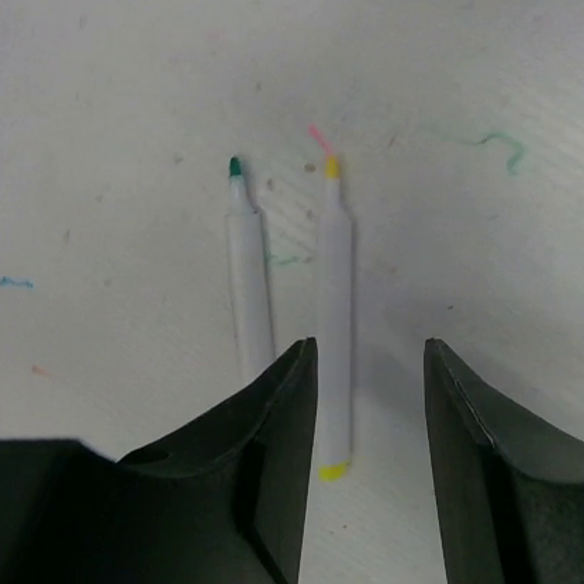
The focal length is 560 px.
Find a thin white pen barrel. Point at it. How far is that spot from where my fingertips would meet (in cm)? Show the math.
Where the fingertips would meet: at (369, 328), depth: about 14.9 cm
Thin white pen barrel: at (337, 228), depth: about 18.8 cm
Ahead = object depth - fingertip depth = 18.8 - 14.9 = 3.9 cm
Right of the fingertips: about -1.1 cm
Down from the fingertips: about -2.9 cm
Total distance = sqrt(ahead^2 + right^2 + down^2) = sqrt(3.9^2 + (-1.1)^2 + (-2.9)^2) = 5.0 cm
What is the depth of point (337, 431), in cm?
19.7
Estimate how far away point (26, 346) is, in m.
0.224
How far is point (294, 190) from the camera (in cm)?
19.2
